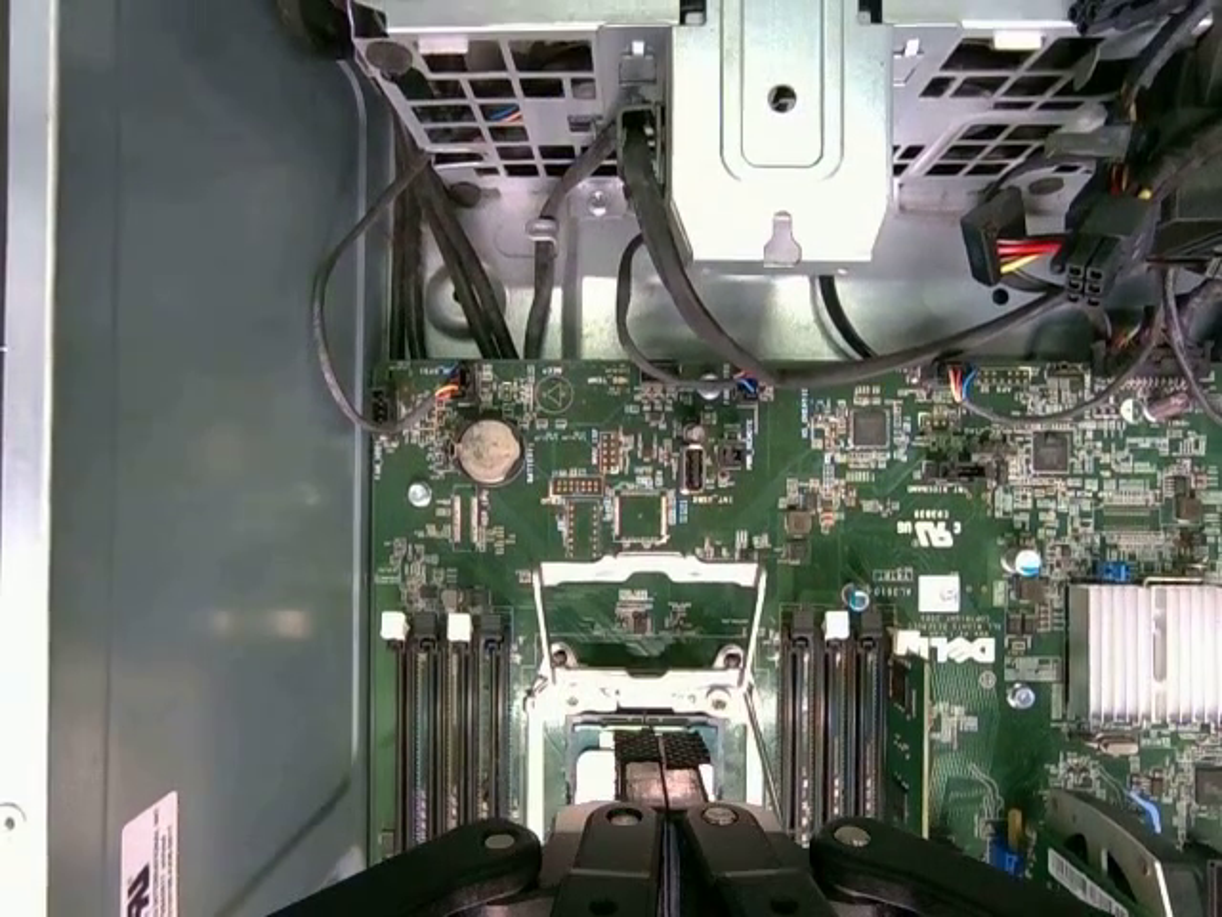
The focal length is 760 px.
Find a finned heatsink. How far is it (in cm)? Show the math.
Position in the image: (1142, 640)
Opposite edges: (1144, 587), (1144, 721)
Apparent size = 721 − 587 = 134 px
True size ≈ 4.1 cm
Distance = focal length × true size ÷ apparent size = 760 × 4.1 ÷ 134 = 23.3 cm
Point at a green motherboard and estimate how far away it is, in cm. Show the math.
Position in the image: (875, 505)
Opposite edges: (374, 605), (1070, 627)
Apparent size = √((1070 − 374)² + (627 − 605)²) = 696 px
True size ≈ 22.6 cm
Distance = focal length × true size ÷ apparent size = 760 × 22.6 ÷ 696 = 24.7 cm
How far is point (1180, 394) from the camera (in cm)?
23.0
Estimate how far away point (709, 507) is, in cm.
24.5
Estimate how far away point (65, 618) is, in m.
0.113
